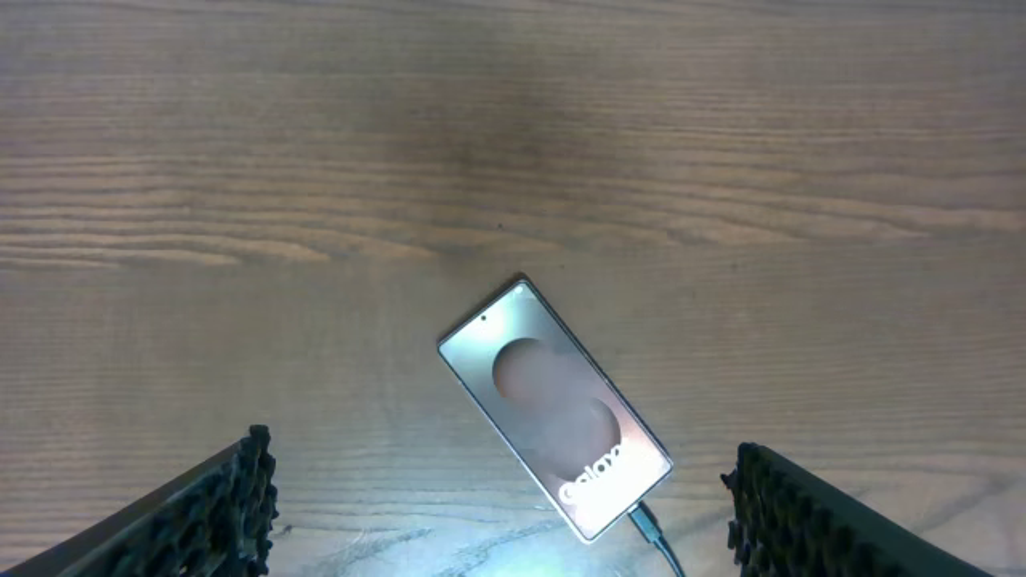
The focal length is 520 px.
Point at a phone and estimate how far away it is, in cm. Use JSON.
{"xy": [589, 451], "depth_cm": 34.5}
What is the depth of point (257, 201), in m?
0.365
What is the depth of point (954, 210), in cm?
40.2
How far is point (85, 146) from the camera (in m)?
0.363
